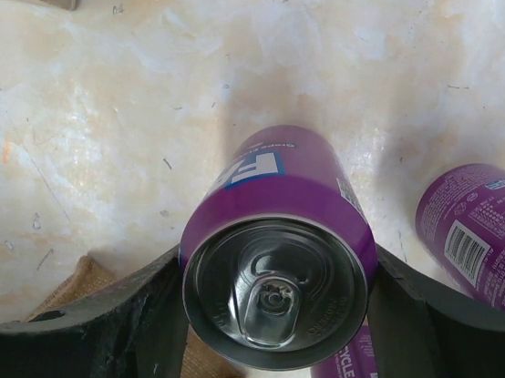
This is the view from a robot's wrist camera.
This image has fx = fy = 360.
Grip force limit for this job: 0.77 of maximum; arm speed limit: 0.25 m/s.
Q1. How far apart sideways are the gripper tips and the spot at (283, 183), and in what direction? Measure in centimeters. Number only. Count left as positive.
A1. -0.1

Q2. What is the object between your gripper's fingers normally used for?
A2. It is normally used to hold a drink.

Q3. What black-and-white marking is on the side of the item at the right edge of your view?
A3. A barcode

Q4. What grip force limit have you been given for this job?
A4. 0.77 of maximum

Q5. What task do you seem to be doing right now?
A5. I seem to be gripping a purple can to pick it up or move it.

